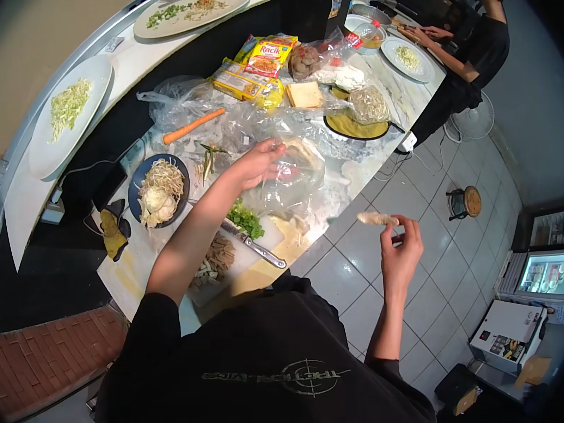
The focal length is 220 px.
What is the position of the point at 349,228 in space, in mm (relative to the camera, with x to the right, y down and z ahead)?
(451, 117, 1413)

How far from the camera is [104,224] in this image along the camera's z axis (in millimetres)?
495

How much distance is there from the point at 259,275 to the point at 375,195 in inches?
46.79

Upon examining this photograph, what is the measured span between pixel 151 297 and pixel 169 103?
478mm

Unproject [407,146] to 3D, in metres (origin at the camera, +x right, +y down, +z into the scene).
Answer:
(0.508, -0.254, 0.738)

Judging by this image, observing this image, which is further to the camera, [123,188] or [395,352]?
[123,188]

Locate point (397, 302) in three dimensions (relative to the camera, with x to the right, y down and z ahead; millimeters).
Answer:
(206, 159, 320)

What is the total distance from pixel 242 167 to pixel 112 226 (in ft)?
1.503

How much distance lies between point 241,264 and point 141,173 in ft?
1.217

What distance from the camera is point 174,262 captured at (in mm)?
295

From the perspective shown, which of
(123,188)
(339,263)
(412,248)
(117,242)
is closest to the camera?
(412,248)

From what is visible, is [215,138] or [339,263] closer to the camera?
[215,138]

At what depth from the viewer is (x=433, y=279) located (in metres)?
1.385

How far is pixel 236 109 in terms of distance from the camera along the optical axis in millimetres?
561

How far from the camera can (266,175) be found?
41.4 centimetres

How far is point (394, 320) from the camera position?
321 mm

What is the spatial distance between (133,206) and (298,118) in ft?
1.701

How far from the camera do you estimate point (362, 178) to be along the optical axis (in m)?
0.559

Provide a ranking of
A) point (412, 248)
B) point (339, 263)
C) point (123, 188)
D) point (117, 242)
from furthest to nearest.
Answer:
point (339, 263) > point (123, 188) > point (117, 242) > point (412, 248)

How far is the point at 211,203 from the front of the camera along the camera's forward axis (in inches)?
13.17

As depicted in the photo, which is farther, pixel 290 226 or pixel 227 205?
pixel 290 226

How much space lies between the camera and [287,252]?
52.7cm

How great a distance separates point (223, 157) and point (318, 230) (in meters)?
0.312
